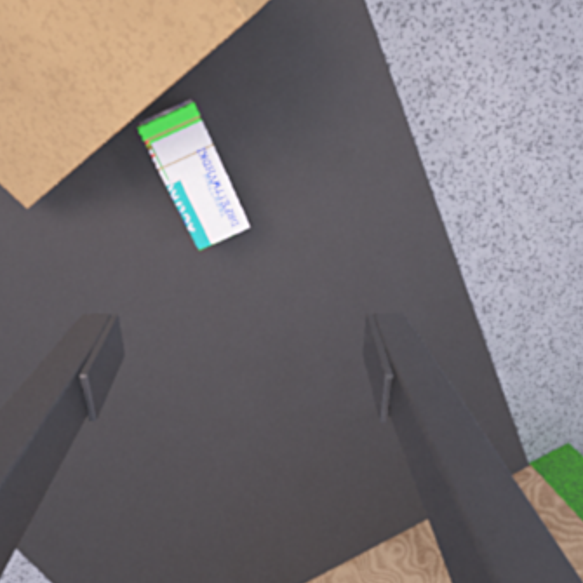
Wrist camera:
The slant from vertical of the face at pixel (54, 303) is 90°.
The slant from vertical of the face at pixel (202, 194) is 90°.
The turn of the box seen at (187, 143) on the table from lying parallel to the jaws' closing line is 68°.
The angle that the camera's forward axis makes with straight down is 28°.
